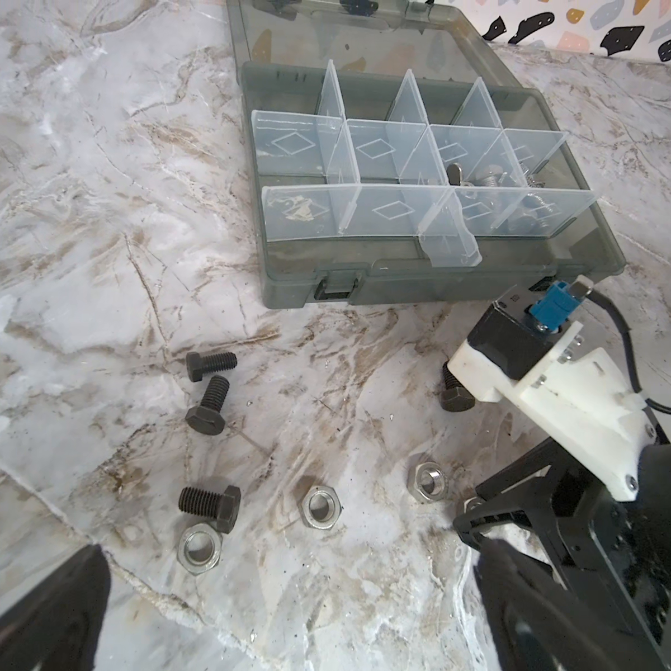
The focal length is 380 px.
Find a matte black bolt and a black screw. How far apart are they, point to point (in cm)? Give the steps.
Matte black bolt: pixel (218, 506), depth ≈ 21.8 cm
Black screw: pixel (203, 415), depth ≈ 22.7 cm
Difference in the image plane ≈ 4.9 cm
Depth difference = 22.7 - 21.8 = 0.9 cm
Distance = √(difference in the image plane² + depth difference²) = √(4.9² + 0.9²) = 5.0 cm
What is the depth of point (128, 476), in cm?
22.9
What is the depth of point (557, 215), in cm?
33.4
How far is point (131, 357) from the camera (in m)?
0.255
